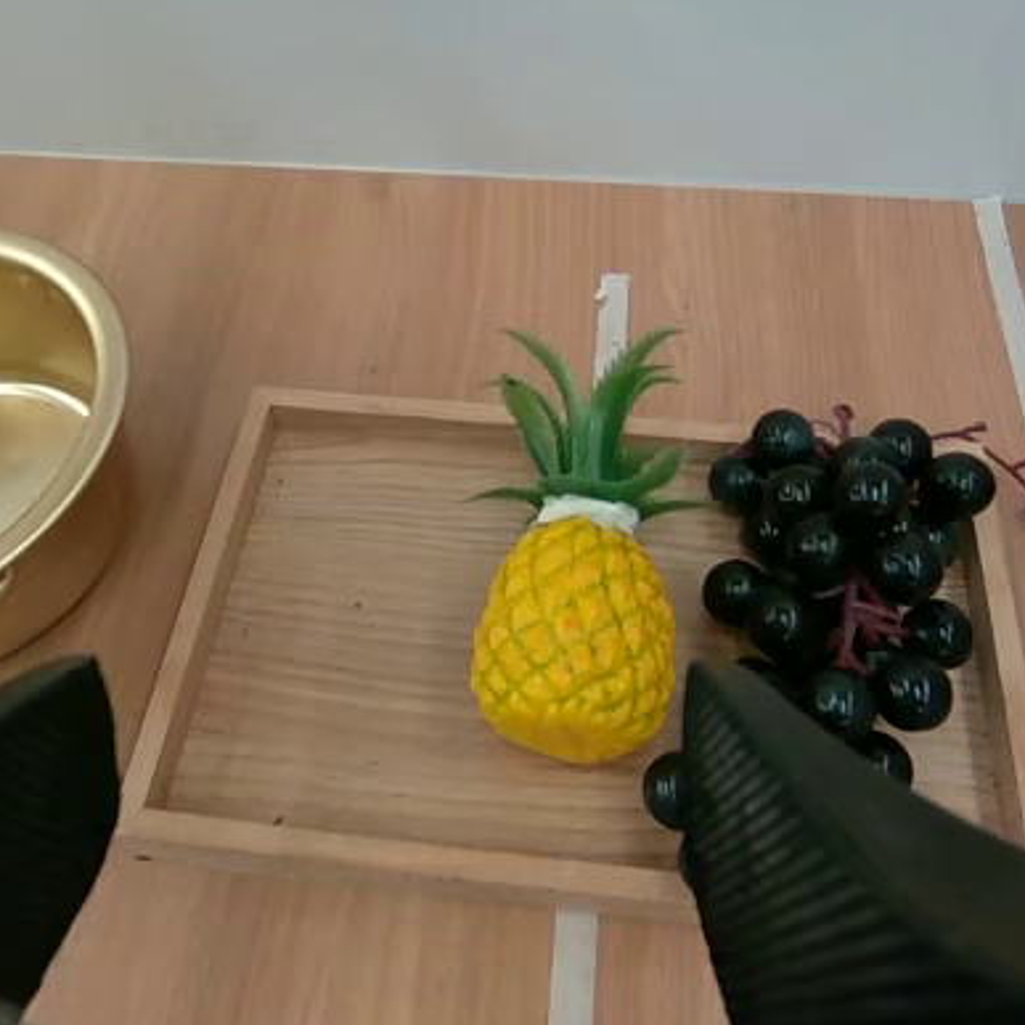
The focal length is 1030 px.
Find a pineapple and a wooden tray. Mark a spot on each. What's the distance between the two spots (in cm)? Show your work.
Pineapple: pixel (573, 666), depth ≈ 26.7 cm
Wooden tray: pixel (313, 740), depth ≈ 31.4 cm
Offset across the image ≈ 8.4 cm
Depth offset = 31.4 − 26.7 = 4.7 cm
Straight-line distance = √(offset across the image² + depth offset²) = √(8.4² + 4.7²) = 9.6 cm
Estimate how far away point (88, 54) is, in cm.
44.2
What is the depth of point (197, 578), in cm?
33.1
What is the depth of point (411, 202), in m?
0.466
